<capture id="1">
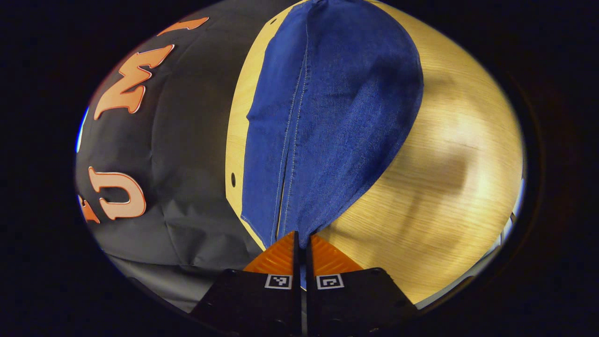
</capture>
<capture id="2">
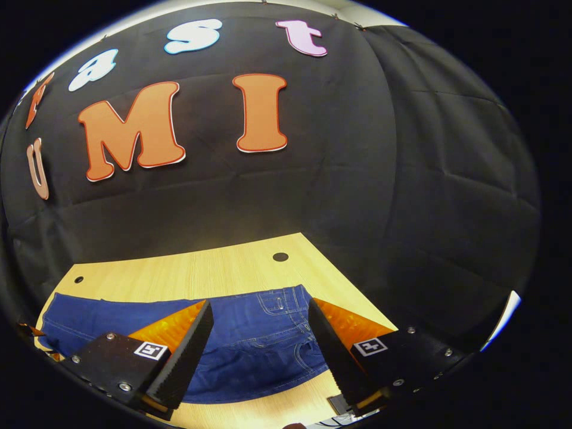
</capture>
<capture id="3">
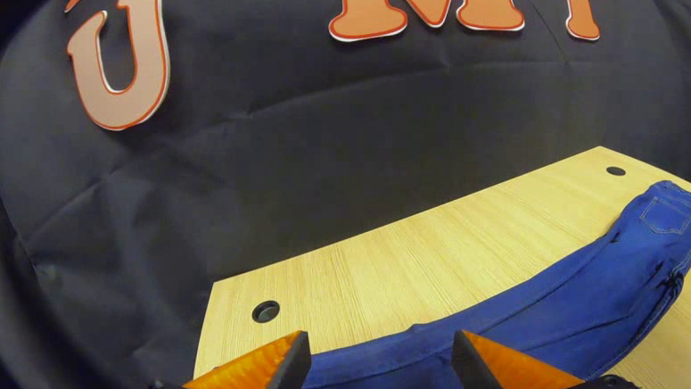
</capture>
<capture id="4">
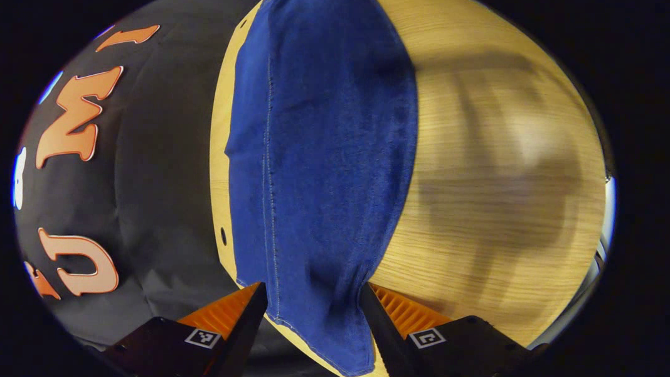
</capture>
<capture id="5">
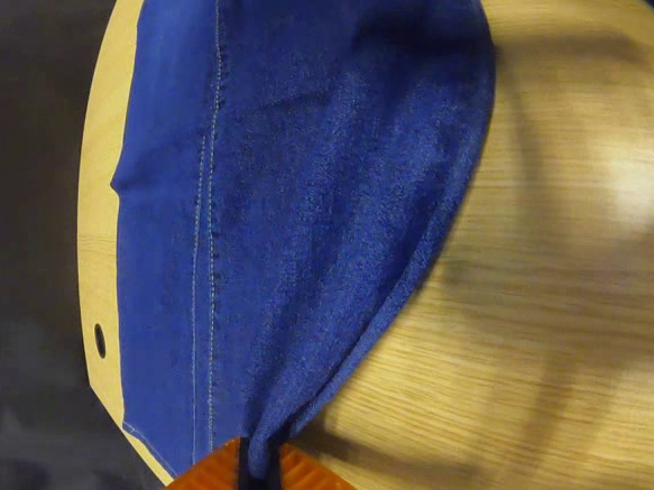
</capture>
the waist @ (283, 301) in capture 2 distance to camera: 40.7 centimetres
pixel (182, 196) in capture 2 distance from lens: 51.0 centimetres
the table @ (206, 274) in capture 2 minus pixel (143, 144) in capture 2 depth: 11.9 centimetres
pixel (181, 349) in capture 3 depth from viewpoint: 49.4 centimetres
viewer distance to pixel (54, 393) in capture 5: 48.4 centimetres
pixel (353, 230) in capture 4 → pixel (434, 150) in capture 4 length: 8.7 centimetres
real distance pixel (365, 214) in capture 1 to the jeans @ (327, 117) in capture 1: 11.4 centimetres
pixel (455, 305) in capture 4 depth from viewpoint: 9.4 centimetres
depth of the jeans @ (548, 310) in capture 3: 23.9 centimetres
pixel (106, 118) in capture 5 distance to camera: 42.3 centimetres
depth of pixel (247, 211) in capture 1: 37.1 centimetres
